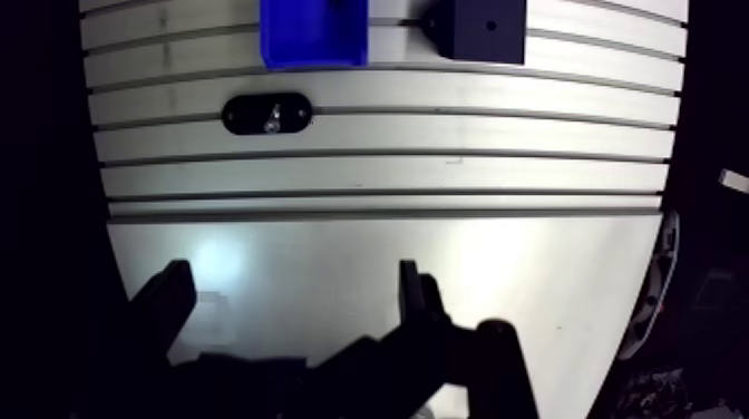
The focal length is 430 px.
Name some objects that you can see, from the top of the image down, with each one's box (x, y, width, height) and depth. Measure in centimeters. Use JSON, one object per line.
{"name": "blue plastic bin", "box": [261, 0, 107, 69], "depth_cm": 43.0}
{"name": "black oval plate", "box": [222, 92, 91, 43], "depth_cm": 45.4}

